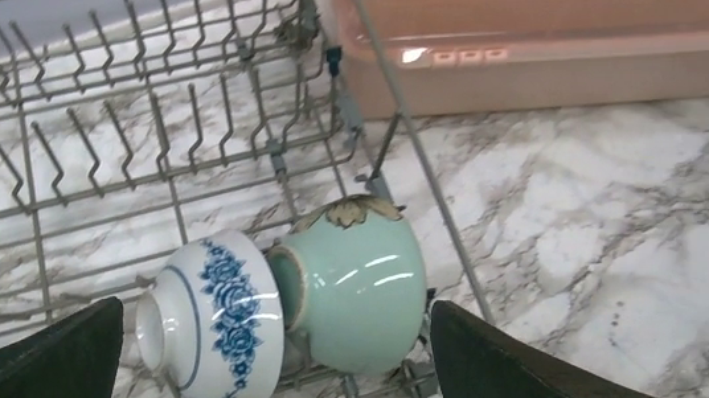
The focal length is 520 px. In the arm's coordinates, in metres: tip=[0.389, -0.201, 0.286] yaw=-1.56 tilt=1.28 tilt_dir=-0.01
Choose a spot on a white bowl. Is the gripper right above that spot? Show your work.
White bowl: at (210, 314)
Where the gripper would land: (273, 394)
Error right in the image: about -0.036 m
Error up in the image: about 0.038 m
Image right, in the arm's axes = (cos(yaw), sin(yaw)) = (cos(-1.56), sin(-1.56)) = (0.011, -1.000)
Image up, in the arm's axes = (-sin(yaw), cos(yaw)) = (1.000, 0.011)
Move = error right * image right + error up * image up = -0.036 * (0.011, -1.000) + 0.038 * (1.000, 0.011) = (0.038, 0.036) m
New position = tip + move = (0.389, -0.201) + (0.038, 0.036) = (0.427, -0.165) m
Distance to move = sqrt(0.038^2 + 0.036^2) = 0.052 m
Lined up (within 0.02 m)? 0.052 >= 0.02, so no
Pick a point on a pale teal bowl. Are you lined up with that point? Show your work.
Pale teal bowl: at (349, 263)
Where the gripper would land: (273, 394)
Error right in the image: about 0.042 m
Error up in the image: about 0.069 m
Image right, in the arm's axes = (cos(yaw), sin(yaw)) = (cos(-1.56), sin(-1.56)) = (0.011, -1.000)
Image up, in the arm's axes = (-sin(yaw), cos(yaw)) = (1.000, 0.011)
Move = error right * image right + error up * image up = 0.042 * (0.011, -1.000) + 0.069 * (1.000, 0.011) = (0.069, -0.041) m
New position = tip + move = (0.389, -0.201) + (0.069, -0.041) = (0.458, -0.242) m
Distance to move = sqrt(0.069^2 + (-0.041)^2) = 0.080 m
Lined up (within 0.02 m)? 0.080 >= 0.02, so no
